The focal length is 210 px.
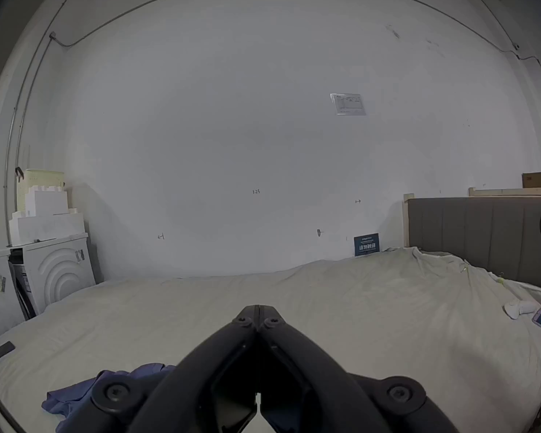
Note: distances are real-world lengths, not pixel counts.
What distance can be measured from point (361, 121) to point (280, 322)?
55.98 inches

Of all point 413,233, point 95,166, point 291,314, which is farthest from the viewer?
point 95,166

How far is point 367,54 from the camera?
1154 mm

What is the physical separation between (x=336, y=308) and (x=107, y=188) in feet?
5.21

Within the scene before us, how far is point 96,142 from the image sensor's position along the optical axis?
3.764ft

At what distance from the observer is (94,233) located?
1.19 meters

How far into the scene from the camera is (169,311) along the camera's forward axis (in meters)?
0.70

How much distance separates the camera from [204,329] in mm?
572

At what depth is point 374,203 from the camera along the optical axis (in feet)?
4.00

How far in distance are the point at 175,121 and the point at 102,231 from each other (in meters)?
0.97

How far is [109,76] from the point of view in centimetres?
110.2

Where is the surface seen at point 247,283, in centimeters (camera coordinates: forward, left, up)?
(97.9, 11.2, -33.1)

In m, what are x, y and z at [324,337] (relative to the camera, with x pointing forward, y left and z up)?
(0.489, -0.150, -0.327)

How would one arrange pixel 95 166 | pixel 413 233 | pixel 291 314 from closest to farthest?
pixel 291 314, pixel 413 233, pixel 95 166

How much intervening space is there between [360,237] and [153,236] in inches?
52.41

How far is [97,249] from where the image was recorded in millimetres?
1195

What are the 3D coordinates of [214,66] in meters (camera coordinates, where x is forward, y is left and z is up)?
(1.139, 0.372, 1.034)

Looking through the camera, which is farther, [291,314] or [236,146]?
[236,146]

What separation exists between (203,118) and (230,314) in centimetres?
112.5

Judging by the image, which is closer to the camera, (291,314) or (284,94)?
(291,314)

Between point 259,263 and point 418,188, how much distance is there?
3.978 feet

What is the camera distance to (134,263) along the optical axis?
3.950 feet
